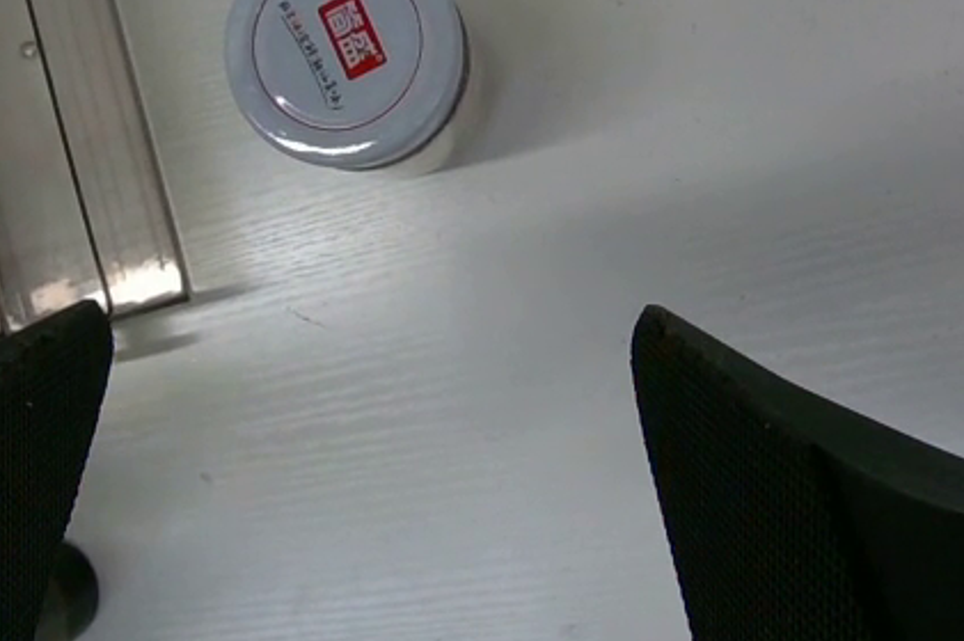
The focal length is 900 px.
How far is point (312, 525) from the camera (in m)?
0.327
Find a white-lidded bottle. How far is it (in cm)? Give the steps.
Location: (349, 65)
Edge pixels: (227, 51), (470, 51)
Size in the image = 470 - 227 = 243 px
Physical size ~ 6.2 cm
Distance from the camera = focal length * physical size / size in the image = 900 * 6.2 / 243 = 23.0 cm
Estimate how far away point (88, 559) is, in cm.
34.3
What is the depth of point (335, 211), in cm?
32.4
